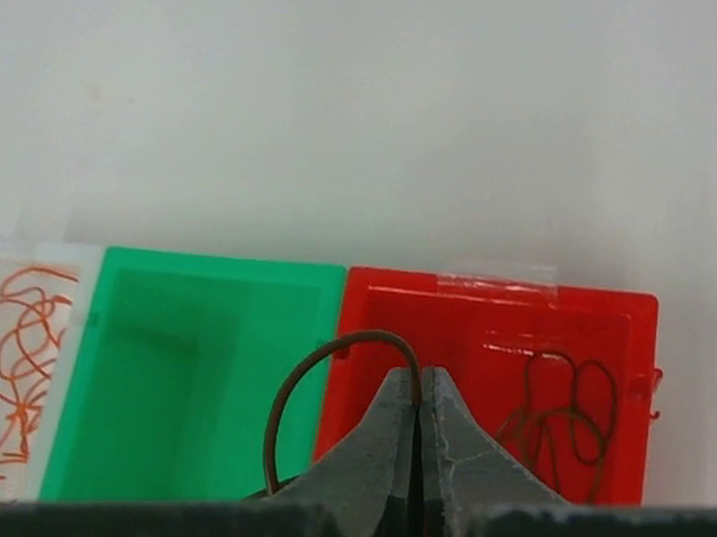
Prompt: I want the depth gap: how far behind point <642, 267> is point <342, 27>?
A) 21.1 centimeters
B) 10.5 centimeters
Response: B

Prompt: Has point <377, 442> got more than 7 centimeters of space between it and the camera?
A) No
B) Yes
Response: B

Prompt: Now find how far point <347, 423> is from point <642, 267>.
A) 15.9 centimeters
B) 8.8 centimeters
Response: A

